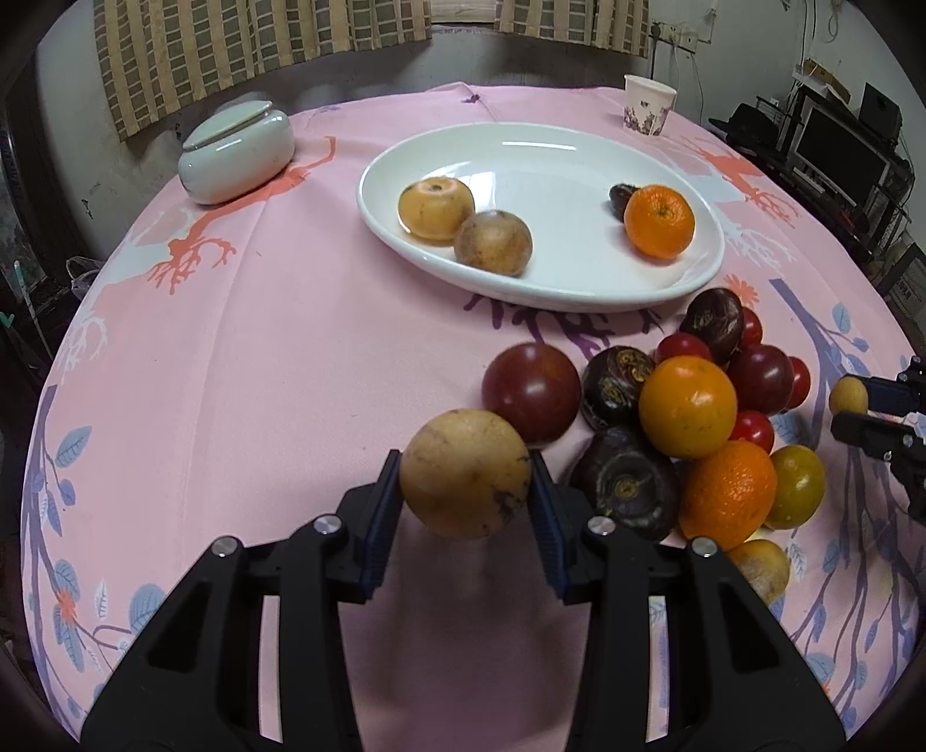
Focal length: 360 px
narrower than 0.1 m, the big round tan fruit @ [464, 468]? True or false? true
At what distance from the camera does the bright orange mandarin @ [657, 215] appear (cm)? Roughly 17.2 cm.
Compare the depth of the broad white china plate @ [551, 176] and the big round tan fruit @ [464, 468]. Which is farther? I'd go with the broad white china plate.
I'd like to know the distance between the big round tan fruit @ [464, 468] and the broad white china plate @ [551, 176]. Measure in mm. 268 mm or so.
